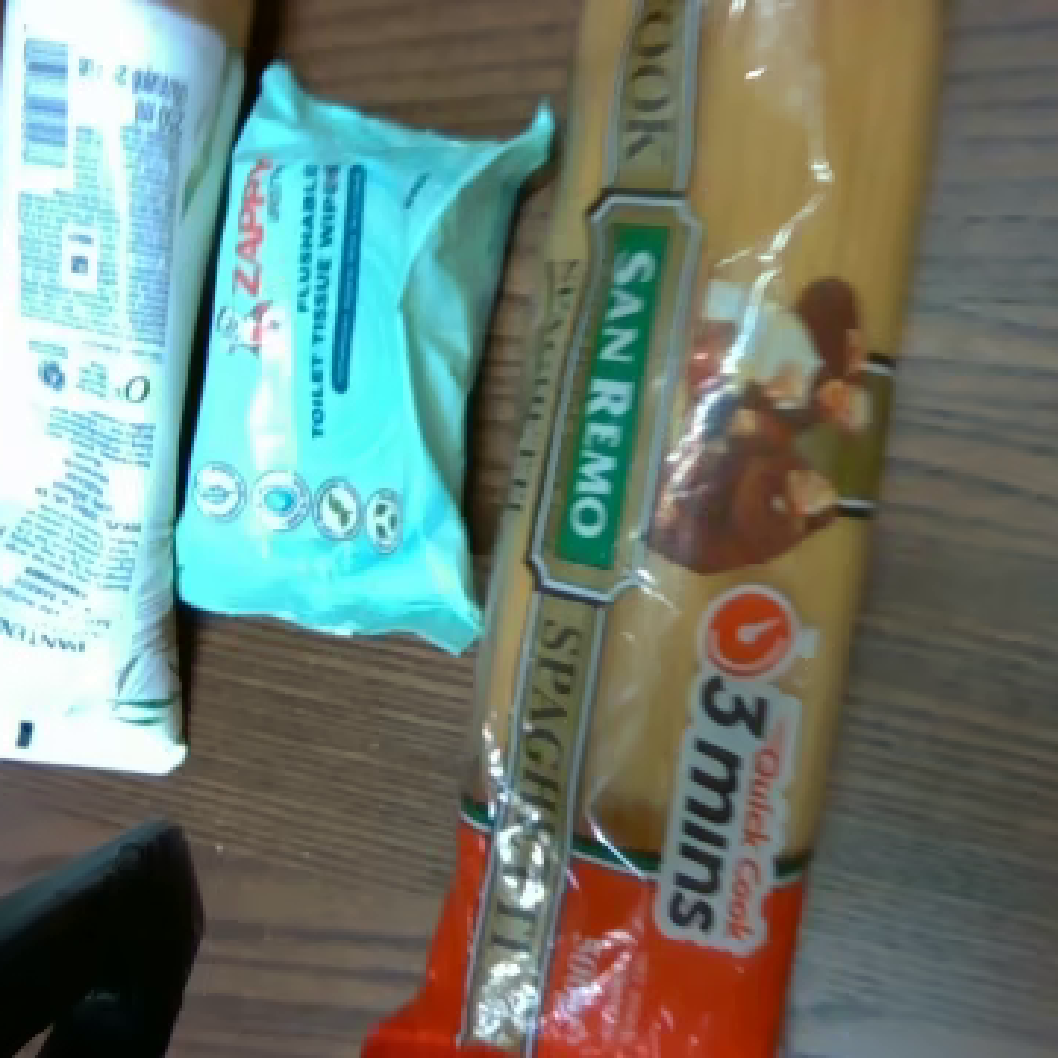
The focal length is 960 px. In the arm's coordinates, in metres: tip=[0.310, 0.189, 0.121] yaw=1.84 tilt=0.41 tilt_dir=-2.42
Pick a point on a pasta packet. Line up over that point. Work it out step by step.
Pasta packet: pixel (683, 542)
Where the gripper would land: (744, 671)
Error right in the image ≈ -0.012 m
Error up in the image ≈ 0.025 m
Image right, in the arm's axes = (cos(yaw), sin(yaw)) = (cos(1.84), sin(1.84)) = (-0.266, 0.964)
Image up, in the arm's axes = (-sin(yaw), cos(yaw)) = (-0.964, -0.266)
Move = error right · image right + error up · image up = -0.012 · (-0.266, 0.964) + 0.025 · (-0.964, -0.266) = (-0.021, -0.018) m
New position = tip + move = (0.310, 0.189) + (-0.021, -0.018) = (0.289, 0.171) m
Distance to move = √((-0.021)² + (-0.018)²) = 0.028 m
Lined up to begin with (within 0.02 m)? 0.028 ≥ 0.02, so no
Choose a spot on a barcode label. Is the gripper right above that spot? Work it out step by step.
Barcode label: pixel (45, 57)
Where the gripper would land: (744, 671)
Error right in the image ≈ -0.153 m
Error up in the image ≈ 0.127 m
Image right, in the arm's axes = (cos(yaw), sin(yaw)) = (cos(1.84), sin(1.84)) = (-0.266, 0.964)
Image up, in the arm's axes = (-sin(yaw), cos(yaw)) = (-0.964, -0.266)
Move = error right · image right + error up · image up = -0.153 · (-0.266, 0.964) + 0.127 · (-0.964, -0.266) = (-0.082, -0.181) m
New position = tip + move = (0.310, 0.189) + (-0.082, -0.181) = (0.228, 0.008) m
Distance to move = √((-0.082)² + (-0.181)²) = 0.199 m
Lined up (within 0.02 m)? 0.199 ≥ 0.02, so no
